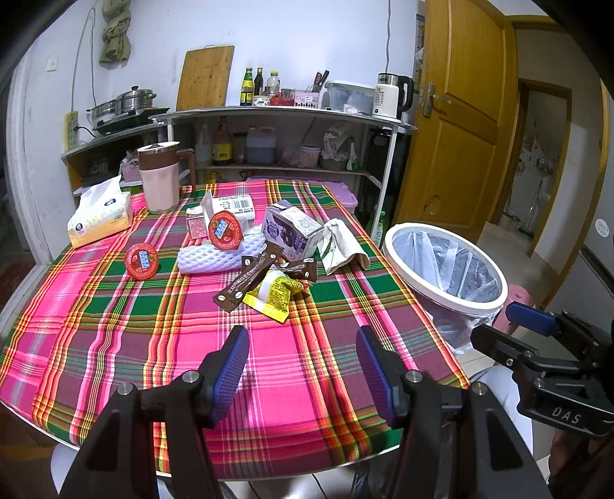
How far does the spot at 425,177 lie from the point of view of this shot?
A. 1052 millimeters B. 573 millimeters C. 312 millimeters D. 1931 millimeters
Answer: A. 1052 millimeters
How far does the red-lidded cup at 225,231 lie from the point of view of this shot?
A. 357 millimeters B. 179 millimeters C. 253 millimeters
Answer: C. 253 millimeters
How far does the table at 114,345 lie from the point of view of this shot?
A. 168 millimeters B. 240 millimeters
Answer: A. 168 millimeters
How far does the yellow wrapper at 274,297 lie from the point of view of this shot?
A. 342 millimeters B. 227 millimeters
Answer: B. 227 millimeters
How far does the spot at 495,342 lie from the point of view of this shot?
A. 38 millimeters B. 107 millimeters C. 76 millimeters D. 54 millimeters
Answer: B. 107 millimeters
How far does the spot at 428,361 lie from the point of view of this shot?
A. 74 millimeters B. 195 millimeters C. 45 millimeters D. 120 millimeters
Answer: B. 195 millimeters
